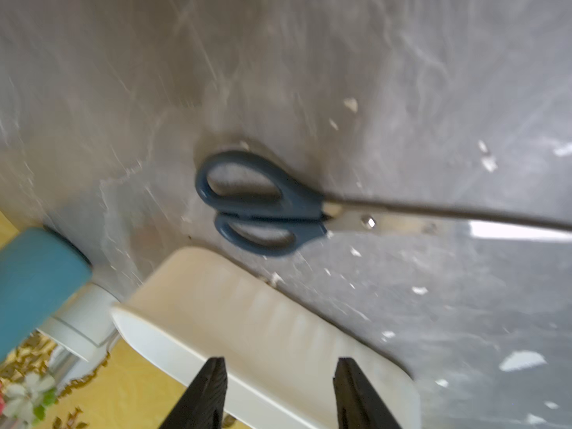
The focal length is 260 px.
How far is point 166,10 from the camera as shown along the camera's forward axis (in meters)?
0.106

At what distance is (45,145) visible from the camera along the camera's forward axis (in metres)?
0.213

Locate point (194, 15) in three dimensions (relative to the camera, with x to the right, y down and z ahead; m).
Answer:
(-0.036, -0.072, 0.104)

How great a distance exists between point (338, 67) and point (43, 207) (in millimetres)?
377

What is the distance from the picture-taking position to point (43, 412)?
1.642 feet

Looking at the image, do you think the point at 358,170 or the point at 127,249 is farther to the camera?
the point at 127,249

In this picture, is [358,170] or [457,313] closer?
[358,170]

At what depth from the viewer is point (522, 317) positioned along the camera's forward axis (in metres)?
0.132

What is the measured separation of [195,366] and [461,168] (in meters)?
0.241

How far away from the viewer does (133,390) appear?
56.1 centimetres

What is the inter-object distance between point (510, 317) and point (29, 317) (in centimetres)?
45.3

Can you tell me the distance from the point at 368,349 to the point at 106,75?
23.6 centimetres

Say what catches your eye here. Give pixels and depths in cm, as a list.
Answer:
- table (420, 88): 9.1 cm
- box (258, 311): 18.0 cm

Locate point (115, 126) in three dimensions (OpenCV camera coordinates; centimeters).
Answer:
(-10.7, -5.2, 16.2)

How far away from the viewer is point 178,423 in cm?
6.2

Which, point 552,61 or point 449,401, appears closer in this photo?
point 552,61

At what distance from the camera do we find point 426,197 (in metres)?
0.113

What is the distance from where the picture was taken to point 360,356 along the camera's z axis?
0.190 m
